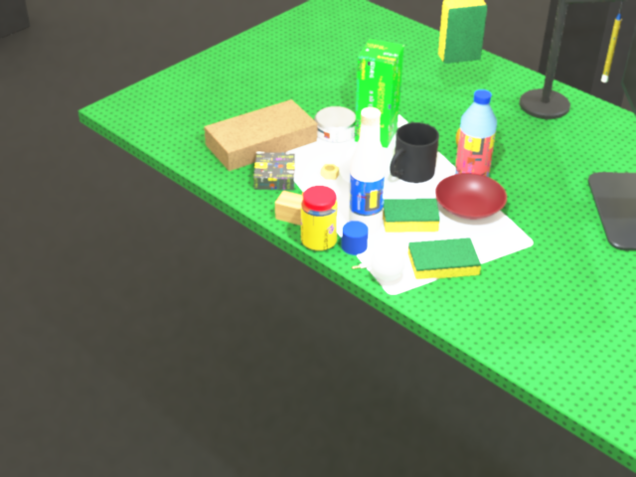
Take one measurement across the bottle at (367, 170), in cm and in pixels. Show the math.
Real span ~ 6.0 cm
Opposite edges: (349, 169), (385, 172)
Span in pixels = sqrt((385 - 349)**2 + (172 - 169)**2) = 36 px
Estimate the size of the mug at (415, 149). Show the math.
Real span ~ 11.5 cm
Opposite edges: (410, 182), (420, 122)
Span in pixels = sqrt((420 - 410)**2 + (182 - 122)**2) = 61 px
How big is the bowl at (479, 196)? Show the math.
Real span ~ 12.6 cm
Opposite edges: (435, 196), (506, 196)
Span in pixels = 506 - 435 = 71 px
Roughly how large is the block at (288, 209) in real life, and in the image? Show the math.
Real span ~ 4.9 cm
Opposite edges: (286, 221), (292, 194)
Span in pixels = sqrt((292 - 286)**2 + (221 - 194)**2) = 28 px
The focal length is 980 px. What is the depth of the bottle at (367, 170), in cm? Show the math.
Distance from the camera = focal length * real span / span in pixels = 980 * 6.0 / 36 = 163.3 cm
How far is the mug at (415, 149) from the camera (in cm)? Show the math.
Distance from the camera = focal length * real span / span in pixels = 980 * 11.5 / 61 = 184.8 cm
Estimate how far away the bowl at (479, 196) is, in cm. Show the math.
Distance from the camera = focal length * real span / span in pixels = 980 * 12.6 / 71 = 173.9 cm
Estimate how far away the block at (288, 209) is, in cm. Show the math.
Distance from the camera = focal length * real span / span in pixels = 980 * 4.9 / 28 = 171.5 cm
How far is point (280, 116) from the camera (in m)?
1.920
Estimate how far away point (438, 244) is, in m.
1.656
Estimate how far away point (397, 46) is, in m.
1.844
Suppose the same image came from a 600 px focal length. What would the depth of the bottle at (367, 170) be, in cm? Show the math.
Distance from the camera = focal length * real span / span in pixels = 600 * 6.0 / 36 = 100.0 cm
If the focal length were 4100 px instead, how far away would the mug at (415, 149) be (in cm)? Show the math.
Distance from the camera = focal length * real span / span in pixels = 4100 * 11.5 / 61 = 773.0 cm
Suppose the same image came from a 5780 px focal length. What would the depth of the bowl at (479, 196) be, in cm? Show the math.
Distance from the camera = focal length * real span / span in pixels = 5780 * 12.6 / 71 = 1025.7 cm
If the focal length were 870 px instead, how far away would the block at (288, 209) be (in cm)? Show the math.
Distance from the camera = focal length * real span / span in pixels = 870 * 4.9 / 28 = 152.2 cm
